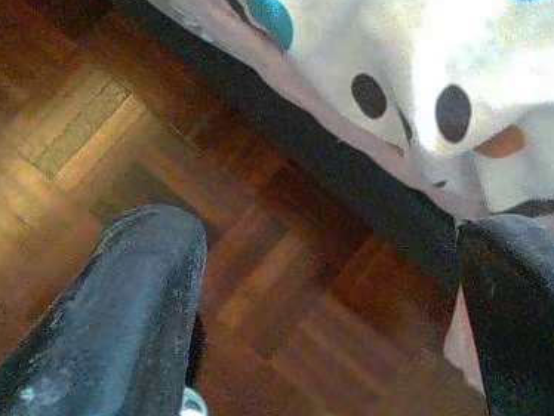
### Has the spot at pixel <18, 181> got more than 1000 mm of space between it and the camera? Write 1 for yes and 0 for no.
0

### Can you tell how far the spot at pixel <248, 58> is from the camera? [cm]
32.4 cm

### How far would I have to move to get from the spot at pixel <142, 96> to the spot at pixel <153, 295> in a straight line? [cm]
62.2 cm

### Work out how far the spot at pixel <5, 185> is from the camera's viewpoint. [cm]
63.9 cm

